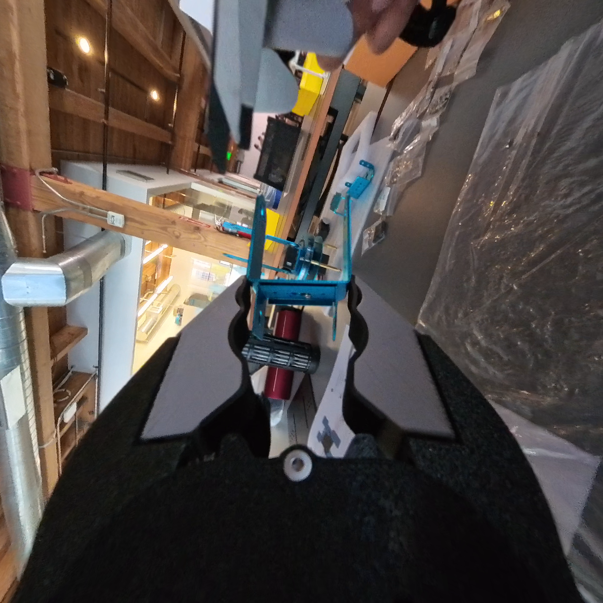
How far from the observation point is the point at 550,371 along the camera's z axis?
142 millimetres

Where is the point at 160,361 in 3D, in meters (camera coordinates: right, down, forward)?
(-0.044, 0.019, 0.080)

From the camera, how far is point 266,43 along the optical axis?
0.109m

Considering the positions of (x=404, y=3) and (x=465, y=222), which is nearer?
(x=404, y=3)

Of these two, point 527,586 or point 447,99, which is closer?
point 527,586

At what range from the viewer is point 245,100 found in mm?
109

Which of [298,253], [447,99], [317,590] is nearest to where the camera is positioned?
[317,590]

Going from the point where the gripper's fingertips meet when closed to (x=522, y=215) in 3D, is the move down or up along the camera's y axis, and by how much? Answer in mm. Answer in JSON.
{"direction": "up", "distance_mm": 46}

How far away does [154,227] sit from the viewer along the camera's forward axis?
2.500 meters

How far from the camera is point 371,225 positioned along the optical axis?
389mm

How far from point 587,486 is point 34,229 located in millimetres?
3570

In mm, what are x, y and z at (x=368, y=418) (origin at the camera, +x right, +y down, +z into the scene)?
(18, 32, 69)

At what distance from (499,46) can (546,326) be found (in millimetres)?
273

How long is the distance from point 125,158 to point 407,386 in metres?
6.273

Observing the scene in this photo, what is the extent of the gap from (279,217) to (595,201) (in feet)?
5.301

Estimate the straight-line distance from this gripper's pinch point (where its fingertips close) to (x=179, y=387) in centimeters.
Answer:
9.6

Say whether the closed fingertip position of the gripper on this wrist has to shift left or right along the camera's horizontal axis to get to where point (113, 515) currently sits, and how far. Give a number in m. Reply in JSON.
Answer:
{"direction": "left", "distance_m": 0.035}

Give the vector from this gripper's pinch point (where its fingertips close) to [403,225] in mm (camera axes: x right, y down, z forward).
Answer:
(127, -81, 163)

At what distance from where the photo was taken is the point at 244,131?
0.115m

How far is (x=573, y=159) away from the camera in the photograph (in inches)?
6.19

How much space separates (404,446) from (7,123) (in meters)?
3.381

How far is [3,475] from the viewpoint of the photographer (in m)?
2.984

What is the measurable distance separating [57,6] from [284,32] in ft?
16.004

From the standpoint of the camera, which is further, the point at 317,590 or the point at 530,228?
the point at 530,228

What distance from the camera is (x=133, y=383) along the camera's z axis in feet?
0.240

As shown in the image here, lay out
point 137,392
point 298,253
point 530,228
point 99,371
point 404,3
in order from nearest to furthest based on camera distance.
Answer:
point 137,392, point 404,3, point 530,228, point 298,253, point 99,371

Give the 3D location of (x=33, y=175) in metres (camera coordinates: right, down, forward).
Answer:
(-2.345, -1.105, 2.216)
